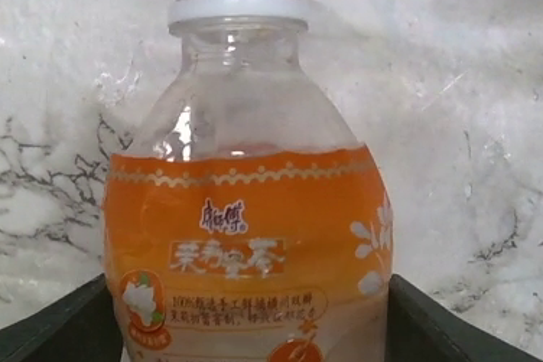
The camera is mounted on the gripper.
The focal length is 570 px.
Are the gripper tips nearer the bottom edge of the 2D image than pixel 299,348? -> no
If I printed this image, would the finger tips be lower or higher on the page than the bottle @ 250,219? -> lower
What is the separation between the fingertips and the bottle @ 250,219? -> about 0.050 m
